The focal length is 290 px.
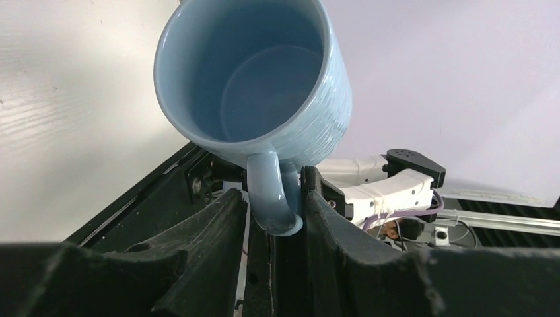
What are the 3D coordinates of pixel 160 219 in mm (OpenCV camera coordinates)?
(-182, 85, 420)

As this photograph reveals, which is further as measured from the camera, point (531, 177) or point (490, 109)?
point (531, 177)

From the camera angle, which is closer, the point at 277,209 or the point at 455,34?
the point at 277,209

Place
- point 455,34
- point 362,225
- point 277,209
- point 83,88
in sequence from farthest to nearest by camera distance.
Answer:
point 455,34 → point 362,225 → point 83,88 → point 277,209

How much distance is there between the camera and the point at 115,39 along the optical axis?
311 millimetres

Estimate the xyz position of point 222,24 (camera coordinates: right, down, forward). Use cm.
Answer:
(-3.3, -7.5, 15.5)

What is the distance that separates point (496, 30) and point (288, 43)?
2.446 ft

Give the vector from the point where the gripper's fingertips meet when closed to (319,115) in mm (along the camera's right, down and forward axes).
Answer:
(20, -36, -25)

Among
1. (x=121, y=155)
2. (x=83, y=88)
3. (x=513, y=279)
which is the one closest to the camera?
(x=513, y=279)

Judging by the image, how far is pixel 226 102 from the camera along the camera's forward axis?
18.1cm

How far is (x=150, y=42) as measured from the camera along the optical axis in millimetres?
368

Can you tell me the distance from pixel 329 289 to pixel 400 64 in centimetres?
78.5

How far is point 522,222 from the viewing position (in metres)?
0.771

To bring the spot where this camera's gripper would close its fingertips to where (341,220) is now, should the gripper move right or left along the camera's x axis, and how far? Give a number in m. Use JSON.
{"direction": "right", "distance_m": 0.025}

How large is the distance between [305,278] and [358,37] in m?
0.670

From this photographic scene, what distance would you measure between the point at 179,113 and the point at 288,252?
0.121m

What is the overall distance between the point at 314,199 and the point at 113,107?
29.2 centimetres

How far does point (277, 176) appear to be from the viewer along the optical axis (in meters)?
0.127

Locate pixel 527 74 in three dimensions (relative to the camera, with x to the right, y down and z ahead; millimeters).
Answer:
(610, -219, 708)

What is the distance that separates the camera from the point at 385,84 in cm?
76.8

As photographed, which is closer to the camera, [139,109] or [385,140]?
[139,109]

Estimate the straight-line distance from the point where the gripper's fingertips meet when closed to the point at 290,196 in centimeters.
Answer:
0.9

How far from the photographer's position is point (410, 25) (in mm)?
687

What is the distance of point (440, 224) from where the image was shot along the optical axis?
832 millimetres

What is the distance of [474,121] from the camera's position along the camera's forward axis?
0.788 meters

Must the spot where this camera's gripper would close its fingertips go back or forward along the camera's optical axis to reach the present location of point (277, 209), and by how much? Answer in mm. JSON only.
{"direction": "back", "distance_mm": 22}

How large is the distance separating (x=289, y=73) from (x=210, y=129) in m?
0.058
